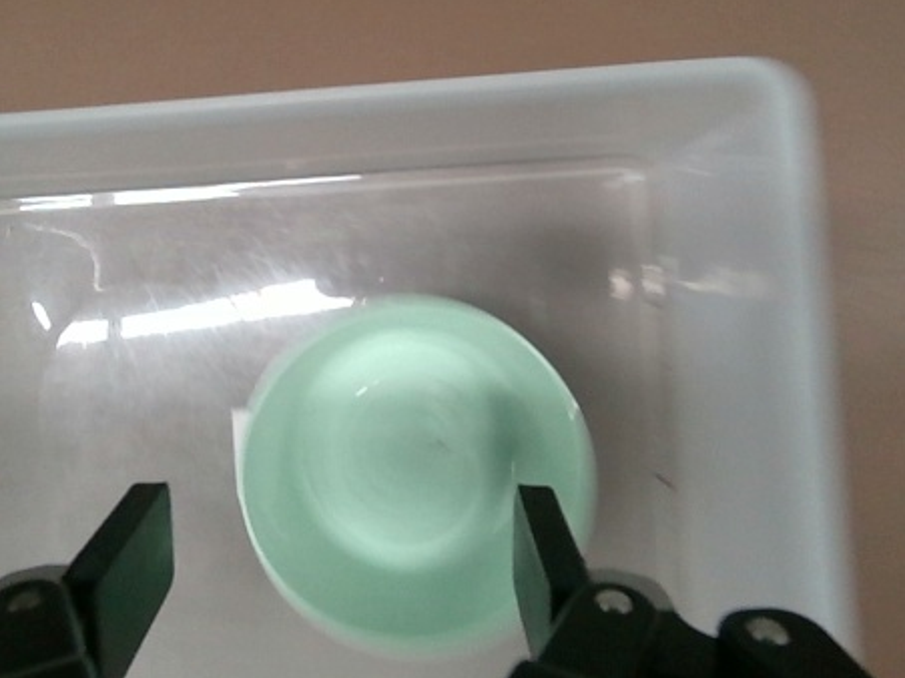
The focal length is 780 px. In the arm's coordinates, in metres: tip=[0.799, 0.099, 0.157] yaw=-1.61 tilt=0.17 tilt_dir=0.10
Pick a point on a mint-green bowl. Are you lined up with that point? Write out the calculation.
Mint-green bowl: pixel (398, 426)
Spot straight below the gripper: (373, 437)
Gap right in the image: about 0.010 m
Gap up in the image: about 0.004 m
Image right, in the arm's axes = (cos(yaw), sin(yaw)) = (cos(-1.61), sin(-1.61)) = (-0.039, -0.999)
Image up, in the arm's axes = (-sin(yaw), cos(yaw)) = (0.999, -0.039)
Move = gap right * image right + gap up * image up = 0.010 * (-0.039, -0.999) + 0.004 * (0.999, -0.039) = (0.004, -0.010) m
Goal = tip + move = (0.799, 0.099) + (0.004, -0.010) = (0.803, 0.089) m
Distance to move = sqrt(0.004^2 + (-0.010)^2) = 0.011 m
Lined up (within 0.02 m)? 0.011 < 0.02, so yes
